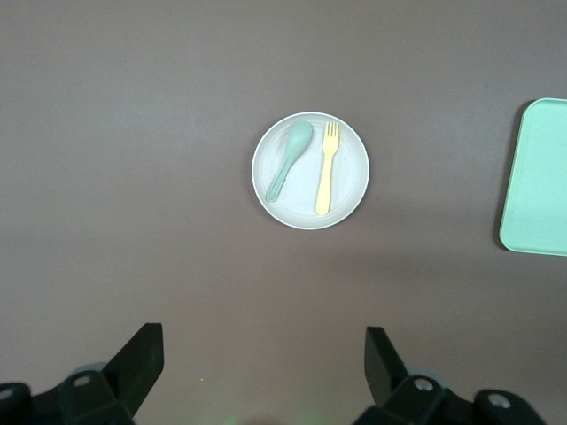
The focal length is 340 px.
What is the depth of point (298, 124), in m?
0.577
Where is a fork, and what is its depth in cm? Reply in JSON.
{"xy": [326, 177], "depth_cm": 59.6}
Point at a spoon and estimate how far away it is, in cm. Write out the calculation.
Pixel: (289, 159)
Edges: (277, 198), (304, 120)
Span in the image = √((304 - 277)² + (198 - 120)²) = 83 px
Real span ≈ 14.1 cm
Distance from the camera = focal length · real span / span in the image = 340 · 14.1 / 83 = 57.8 cm
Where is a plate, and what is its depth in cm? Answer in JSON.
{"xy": [305, 193], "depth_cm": 60.9}
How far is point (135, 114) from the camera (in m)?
0.597
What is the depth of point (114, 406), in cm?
9.0
